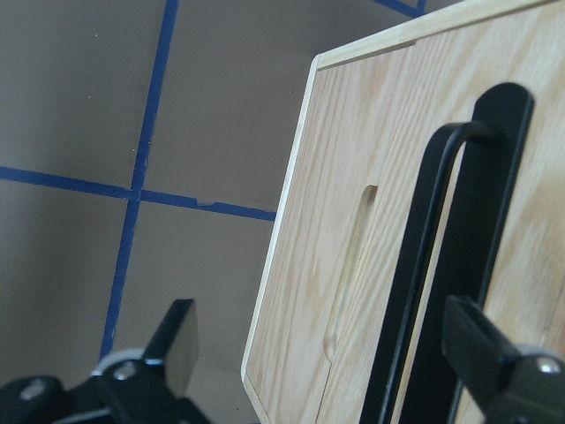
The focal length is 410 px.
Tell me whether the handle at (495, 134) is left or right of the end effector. Right.
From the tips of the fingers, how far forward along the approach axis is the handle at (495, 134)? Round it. 1 inch.
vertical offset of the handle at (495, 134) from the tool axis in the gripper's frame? Shift 6.6 cm up.
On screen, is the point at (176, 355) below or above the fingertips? The point at (176, 355) appears below the fingertips in the photo.
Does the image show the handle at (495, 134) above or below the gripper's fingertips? The handle at (495, 134) appears above the gripper's fingertips in the image.
